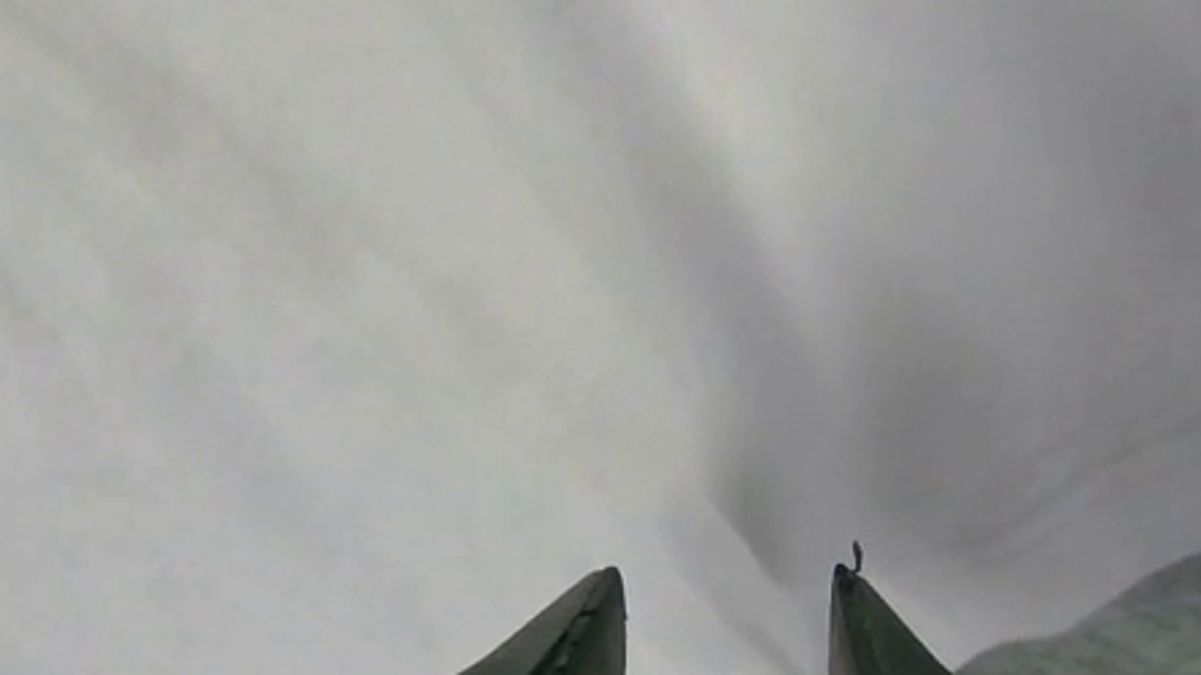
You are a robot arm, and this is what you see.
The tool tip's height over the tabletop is 3.4 centimeters.
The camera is 13.5 centimeters above the tabletop.
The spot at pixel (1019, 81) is 0.0 centimeters above the tabletop.
